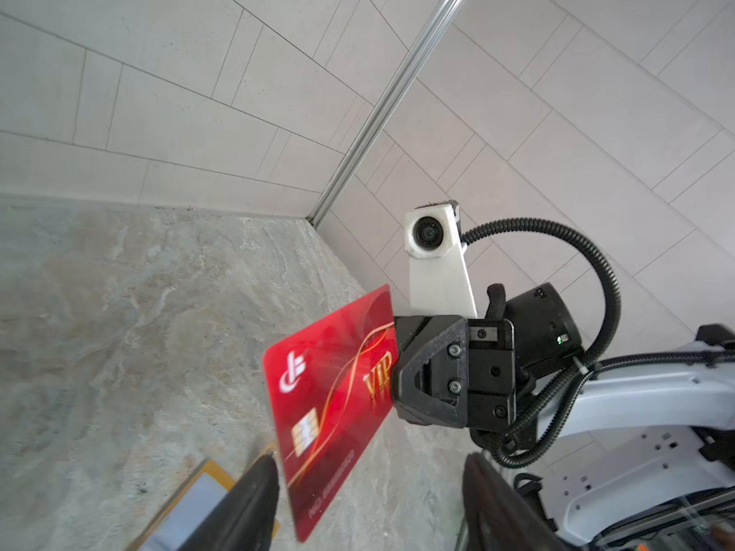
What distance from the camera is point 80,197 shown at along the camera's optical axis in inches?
19.17

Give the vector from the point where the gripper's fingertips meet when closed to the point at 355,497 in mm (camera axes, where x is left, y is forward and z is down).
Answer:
(16, 319, 231)

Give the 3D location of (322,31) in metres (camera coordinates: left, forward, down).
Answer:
(0.081, 0.572, -0.405)

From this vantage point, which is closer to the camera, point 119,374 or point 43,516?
point 43,516

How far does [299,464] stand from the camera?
8.9cm

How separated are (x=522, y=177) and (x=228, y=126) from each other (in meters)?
0.606

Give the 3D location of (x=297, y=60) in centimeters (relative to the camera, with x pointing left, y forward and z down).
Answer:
(12.7, 57.8, -36.2)

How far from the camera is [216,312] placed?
0.481 metres

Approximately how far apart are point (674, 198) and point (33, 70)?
3.193 ft

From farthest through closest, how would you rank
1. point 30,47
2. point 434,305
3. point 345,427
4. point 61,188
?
point 61,188, point 30,47, point 434,305, point 345,427

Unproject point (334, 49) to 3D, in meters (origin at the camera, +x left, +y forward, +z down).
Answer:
(0.063, 0.614, -0.402)

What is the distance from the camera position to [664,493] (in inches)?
12.15

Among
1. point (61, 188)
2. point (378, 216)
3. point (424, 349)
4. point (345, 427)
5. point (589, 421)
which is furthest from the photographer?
point (378, 216)

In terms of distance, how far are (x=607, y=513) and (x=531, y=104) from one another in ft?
2.227

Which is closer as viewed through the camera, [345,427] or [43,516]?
[345,427]

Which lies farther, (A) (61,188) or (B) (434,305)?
(A) (61,188)

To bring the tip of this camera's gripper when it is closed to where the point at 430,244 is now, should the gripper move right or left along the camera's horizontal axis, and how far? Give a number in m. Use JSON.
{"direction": "right", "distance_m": 0.044}

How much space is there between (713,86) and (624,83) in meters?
0.122

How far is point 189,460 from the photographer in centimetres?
32.4

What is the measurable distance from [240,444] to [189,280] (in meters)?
0.257

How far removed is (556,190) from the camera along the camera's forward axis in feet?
2.157

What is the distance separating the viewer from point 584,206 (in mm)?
638

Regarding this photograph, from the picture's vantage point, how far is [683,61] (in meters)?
0.551

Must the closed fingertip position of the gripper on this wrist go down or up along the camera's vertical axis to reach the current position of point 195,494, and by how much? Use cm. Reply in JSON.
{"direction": "down", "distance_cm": 15.0}

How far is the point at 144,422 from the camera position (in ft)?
1.062

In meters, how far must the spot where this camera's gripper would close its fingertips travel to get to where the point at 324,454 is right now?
0.016

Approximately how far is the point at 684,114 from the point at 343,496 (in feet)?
2.687
